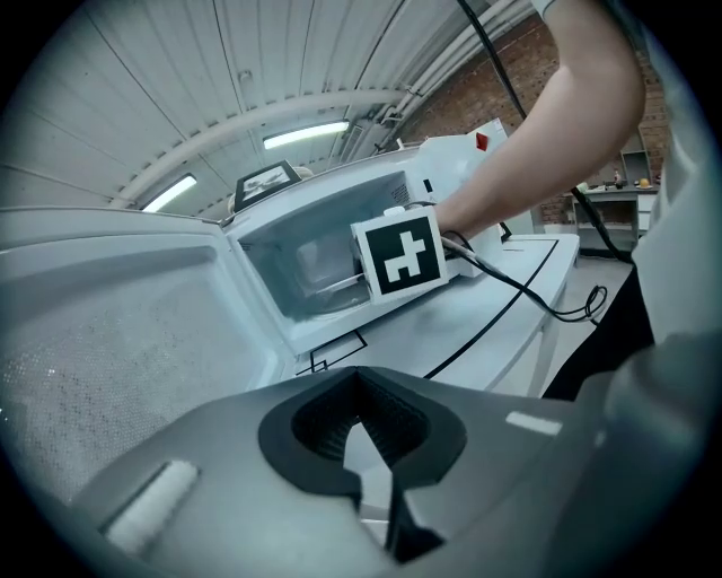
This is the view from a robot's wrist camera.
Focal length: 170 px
### How much farther into the scene does the surface at <492, 299> lie than the surface at <378, 281>, in centimeters? Answer in JSON.
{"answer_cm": 9.4}

### How distant is the surface at <310, 312> from the table at pixel <496, 339>, in centimeters? Answer in JSON.
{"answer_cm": 31.3}

### Measure how far the surface at <378, 281> and the surface at <438, 295> are from each other. Give it in centimeters. Answer in JSON.
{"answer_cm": 21.3}

### So how far away from us is the table at pixel <496, 339> in this picture, in centimeters? Answer in JSON.
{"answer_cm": 16.2}

### Kindly provide the distance between the surface at <306, 177> and the surface at <463, 163>. Give it in centimeters. Answer in JSON.
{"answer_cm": 30.9}

### The surface at <438, 295>: more than 20cm from the lens or not? Answer in JSON.
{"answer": true}

### Would the surface at <430, 308> be farther from the viewpoint than the surface at <310, 312>? Answer in JSON.
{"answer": false}

